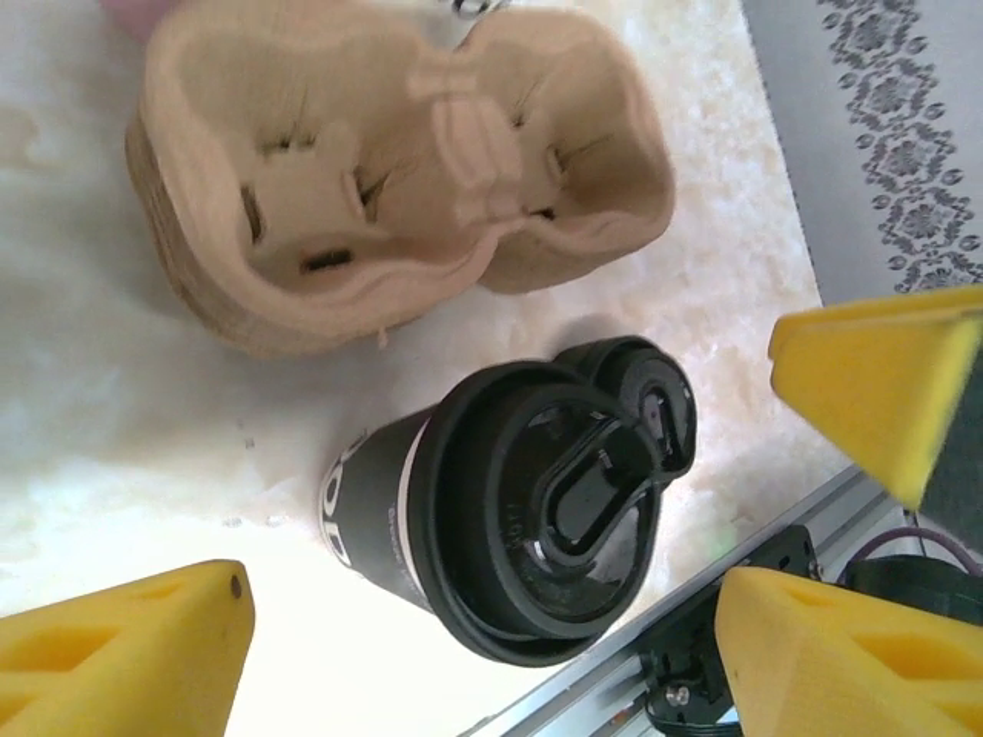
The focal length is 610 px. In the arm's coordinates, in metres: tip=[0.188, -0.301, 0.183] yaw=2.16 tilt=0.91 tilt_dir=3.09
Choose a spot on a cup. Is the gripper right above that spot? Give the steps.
Cup: at (507, 515)
Spot straight below the gripper: (210, 546)
Error right in the image: about 0.043 m
Error up in the image: about 0.012 m
Image right, in the arm's axes = (cos(yaw), sin(yaw)) = (cos(2.16), sin(2.16)) = (-0.556, 0.831)
Image up, in the arm's axes = (-sin(yaw), cos(yaw)) = (-0.831, -0.556)
Move = error right * image right + error up * image up = 0.043 * (-0.556, 0.831) + 0.012 * (-0.831, -0.556) = (-0.034, 0.029) m
New position = tip + move = (0.188, -0.301) + (-0.034, 0.029) = (0.154, -0.272) m
Length of the move = sqrt((-0.034)^2 + 0.029^2) = 0.045 m
Lined up (within 0.02 m)? 0.045 >= 0.02, so no
